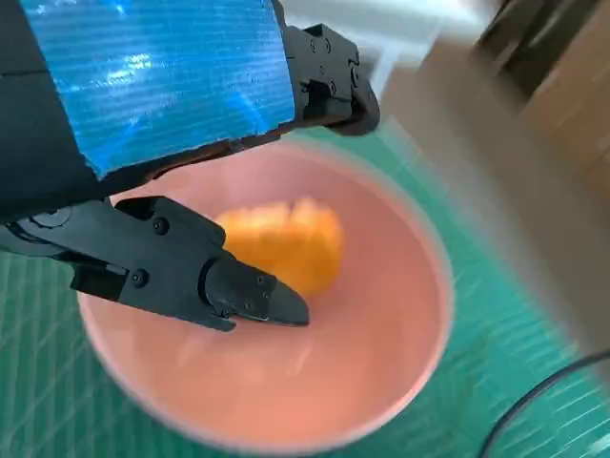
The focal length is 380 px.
Input: How far are the surface at column 547, row 51 and the surface at column 498, row 100 from each other? Reply in plain English.
Output: Straight-line distance, the surface at column 547, row 51 to the surface at column 498, row 100: 41 cm.
Input: How far is the surface at column 525, row 107 from me, looking through this camera? Reply in plain English.
Output: The surface at column 525, row 107 appears at a camera distance of 216 cm.
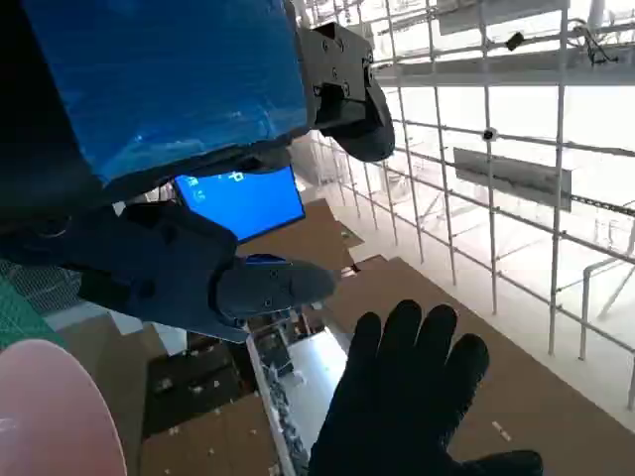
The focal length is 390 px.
Input: How far are the surface at column 609, row 302 and the surface at column 621, row 207 from each other? Reply in plain English.
Output: Straight-line distance, the surface at column 609, row 302 to the surface at column 621, row 207: 61 cm.
Input: How far is the surface at column 426, row 28 from me, looking through this camera? Reply in plain English.
Output: The surface at column 426, row 28 appears at a camera distance of 336 cm.
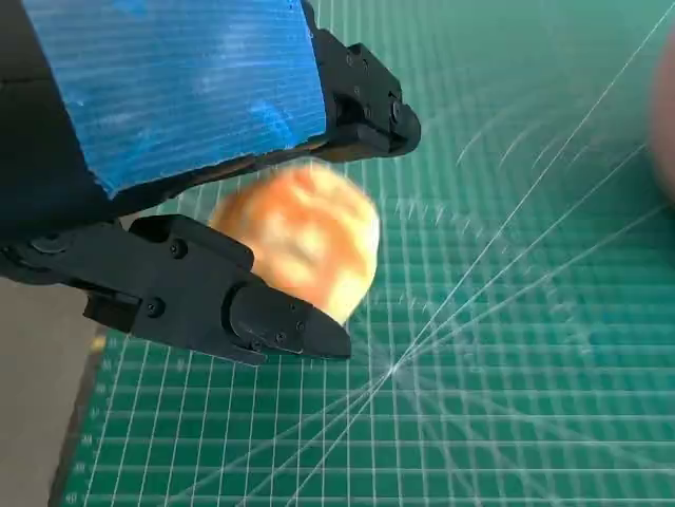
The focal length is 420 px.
Input: How far are the surface at column 489, row 108 and the surface at column 624, row 320 from each other? Reply in plain English.
Output: Straight-line distance, the surface at column 489, row 108 to the surface at column 624, row 320: 14 cm.
Input: How far is the surface at column 624, row 320 from me, looking through this camera? Reply in plain English.
Output: The surface at column 624, row 320 appears at a camera distance of 19 cm.
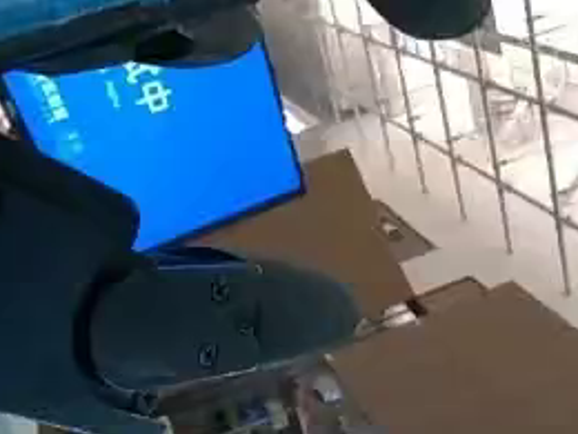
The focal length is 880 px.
Input: How far are the surface at column 345, row 32 and the surface at column 387, row 114 from each other? Reply in plain English.
Output: Straight-line distance, the surface at column 345, row 32 to the surface at column 387, row 114: 56 cm.
Input: How far is the surface at column 327, row 172 from me, looking through this camera? Reply in plain English.
Output: The surface at column 327, row 172 appears at a camera distance of 292 cm.
